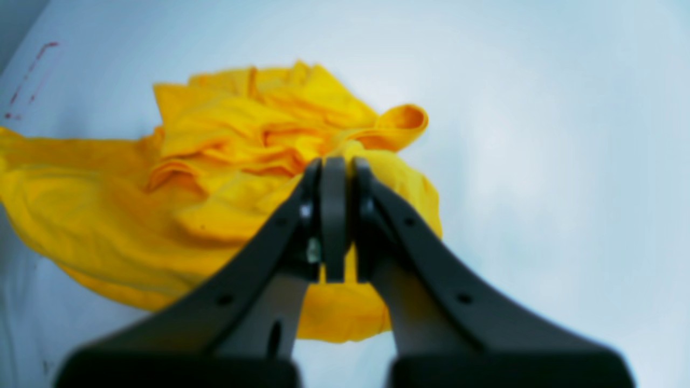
(1) How far off is point (600, 198) from whoever took this picture, in centimetres? Don't use digits.
Solution: Twenty-four centimetres.
(2) Estimate the camera's range to point (674, 124). I need it in centimetres. Don't use digits.
Solution: Twenty-four centimetres.
(3) Report the depth value at point (570, 138). I need it in centimetres. Don't use digits.
Solution: Twenty-six centimetres.
(4) If I drew a straight line from point (674, 124) to point (642, 152), how long would it be, in centimetres? Don't use digits.
Solution: Four centimetres.
(5) What is the distance between the camera and point (588, 211), in centimetres? Don't use digits.
Solution: Twenty-four centimetres.
